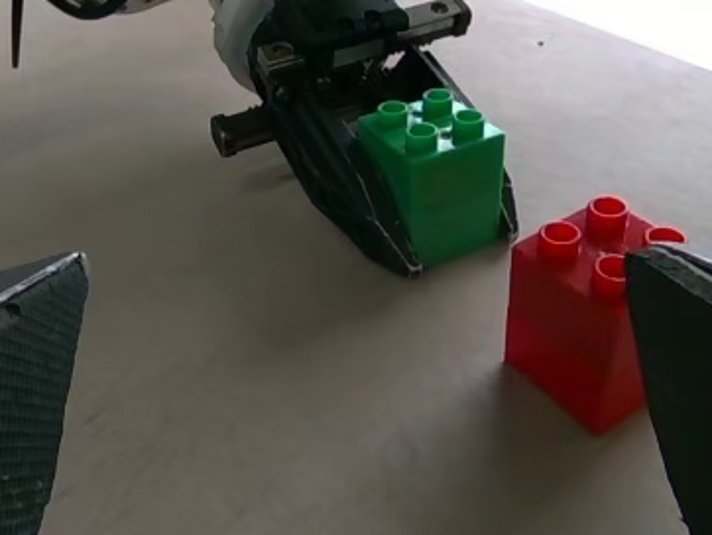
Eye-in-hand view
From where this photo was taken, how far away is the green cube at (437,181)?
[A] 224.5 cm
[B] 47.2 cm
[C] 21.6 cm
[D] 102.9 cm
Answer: [C] 21.6 cm
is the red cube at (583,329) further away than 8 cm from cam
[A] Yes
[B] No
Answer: [A] Yes
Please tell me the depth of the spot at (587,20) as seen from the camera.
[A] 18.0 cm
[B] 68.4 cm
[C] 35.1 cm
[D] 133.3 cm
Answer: [C] 35.1 cm
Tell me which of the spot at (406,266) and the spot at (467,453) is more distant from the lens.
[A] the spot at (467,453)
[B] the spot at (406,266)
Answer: [B] the spot at (406,266)
